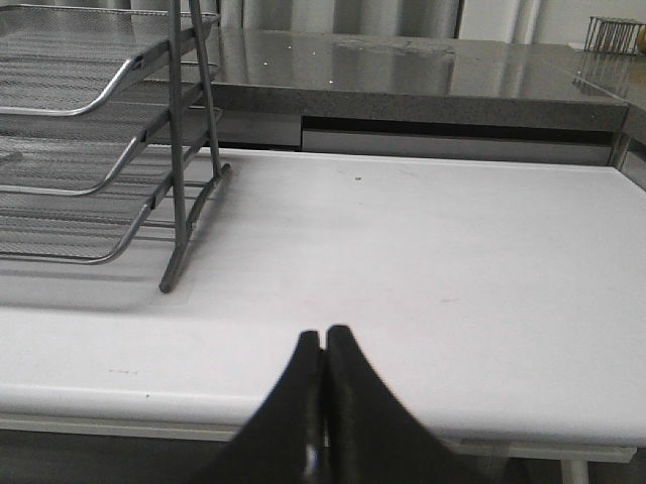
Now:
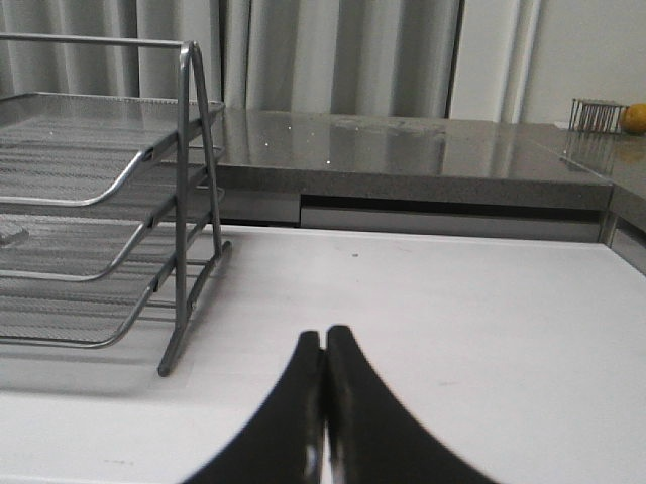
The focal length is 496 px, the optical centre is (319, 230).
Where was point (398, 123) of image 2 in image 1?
[404, 43]
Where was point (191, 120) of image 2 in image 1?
[183, 29]
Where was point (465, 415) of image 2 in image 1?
[466, 330]
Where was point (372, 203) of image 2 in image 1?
[376, 125]
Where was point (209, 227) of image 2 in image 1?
[207, 150]
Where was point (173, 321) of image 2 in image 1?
[173, 240]
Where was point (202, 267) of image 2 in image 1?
[201, 189]
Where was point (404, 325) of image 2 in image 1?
[406, 246]
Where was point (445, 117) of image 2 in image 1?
[454, 37]
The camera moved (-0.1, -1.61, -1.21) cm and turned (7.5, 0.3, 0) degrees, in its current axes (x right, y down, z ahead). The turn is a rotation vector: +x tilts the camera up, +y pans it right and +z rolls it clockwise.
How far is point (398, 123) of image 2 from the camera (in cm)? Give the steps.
Same point in image 1: (404, 43)
Lens distortion: small
Corrected for the turn = (404, 43) rotated by (-7.5, -0.3, 0) degrees = (398, 114)
Shift in y = 114 − 123 = -9 px, too small to triangulate
Depth by eye ≈ 116.7 cm
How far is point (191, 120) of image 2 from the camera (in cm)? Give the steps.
Same point in image 1: (183, 29)
Lens distortion: small
Corrected for the turn = (183, 29) rotated by (-7.5, -0.3, 0) degrees = (186, 101)
Shift in y = 101 − 120 = -19 px
Pixels from centre = 101 − 230 = -129 px
Depth = (focal length × move down − pixels from centre × move ahead) ÷ shift = (496 × (-1.61) − (-129) × (-1.21)) ÷ (-19) = (-798.56 − 156.09) ÷ (-19) = -954.65 ÷ (-19) = 50.2 cm
